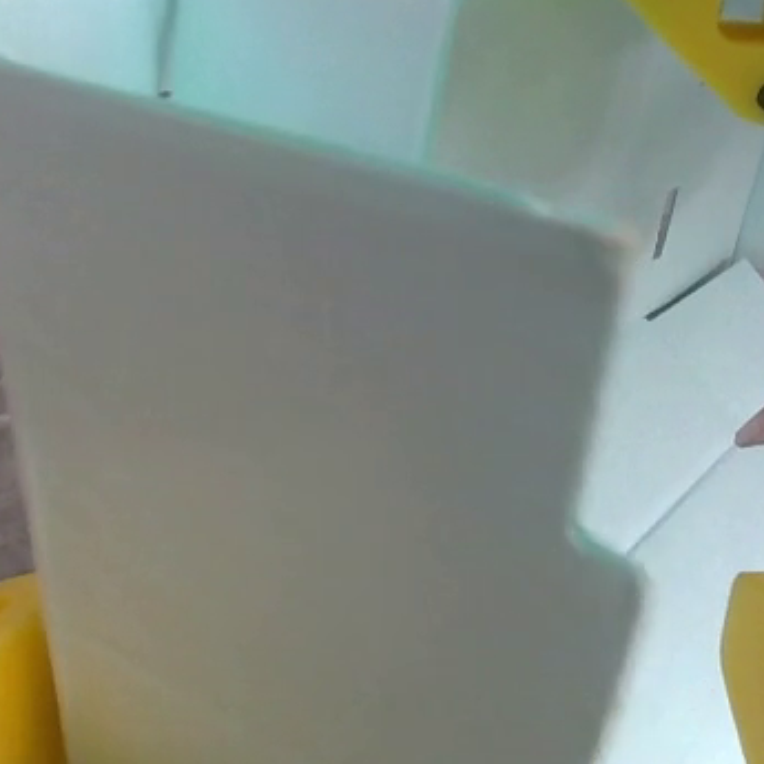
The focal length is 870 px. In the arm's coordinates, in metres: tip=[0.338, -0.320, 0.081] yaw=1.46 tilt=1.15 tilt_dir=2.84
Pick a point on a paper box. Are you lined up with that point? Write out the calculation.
Paper box: pixel (300, 472)
Going straight down, the gripper lands at: (258, 737)
Error right in the picture ≈ -0.023 m (as if seen from straight overhead; perspective puts the point's pixel right of the landing spot)
Error up in the picture ≈ -0.004 m
Picture right, in the arm's axes = (cos(yaw), sin(yaw)) = (cos(1.46), sin(1.46)) = (0.111, 0.994)
Picture up, in the arm's axes = (-sin(yaw), cos(yaw)) = (-0.994, 0.111)
Move = error right × picture right + error up × picture up = -0.023 × (0.111, 0.994) + (-0.004) × (-0.994, 0.111) = (0.001, -0.023) m
Target = tip + move = (0.338, -0.320) + (0.001, -0.023) = (0.339, -0.343) m
Length of the move = √(0.001² + (-0.023)²) = 0.023 m
Lined up (within 0.02 m)? 0.023 ≥ 0.02, so no
